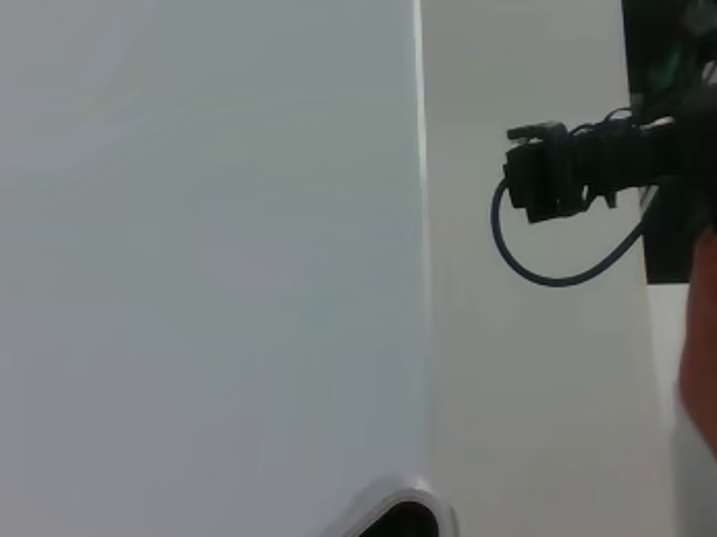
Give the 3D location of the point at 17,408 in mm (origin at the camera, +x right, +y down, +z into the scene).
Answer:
(-214, 88, 799)

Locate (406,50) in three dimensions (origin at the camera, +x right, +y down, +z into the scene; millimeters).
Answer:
(33, -151, 874)

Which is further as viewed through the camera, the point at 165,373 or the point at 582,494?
the point at 582,494

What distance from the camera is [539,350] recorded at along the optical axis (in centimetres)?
195.4

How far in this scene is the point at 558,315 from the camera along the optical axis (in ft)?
6.464

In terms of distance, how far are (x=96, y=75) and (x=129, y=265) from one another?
0.142m

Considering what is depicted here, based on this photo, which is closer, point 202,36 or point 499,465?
point 202,36

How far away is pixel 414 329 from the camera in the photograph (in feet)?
2.665

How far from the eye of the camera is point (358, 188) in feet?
2.759

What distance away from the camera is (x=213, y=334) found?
2.662 ft

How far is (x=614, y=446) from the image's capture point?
1.908 meters

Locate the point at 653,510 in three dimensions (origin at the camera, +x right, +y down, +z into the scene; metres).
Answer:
(0.425, 0.349, 1.879)

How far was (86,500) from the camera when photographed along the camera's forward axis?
0.782 meters

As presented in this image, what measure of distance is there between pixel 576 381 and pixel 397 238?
45.81 inches

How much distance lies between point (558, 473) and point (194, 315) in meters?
1.181

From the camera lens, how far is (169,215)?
32.90 inches

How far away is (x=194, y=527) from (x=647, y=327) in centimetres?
129.8

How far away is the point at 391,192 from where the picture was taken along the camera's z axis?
840mm

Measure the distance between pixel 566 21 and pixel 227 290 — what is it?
1.458 meters

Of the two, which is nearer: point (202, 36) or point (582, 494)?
point (202, 36)

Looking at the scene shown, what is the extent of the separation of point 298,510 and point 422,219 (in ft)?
0.666
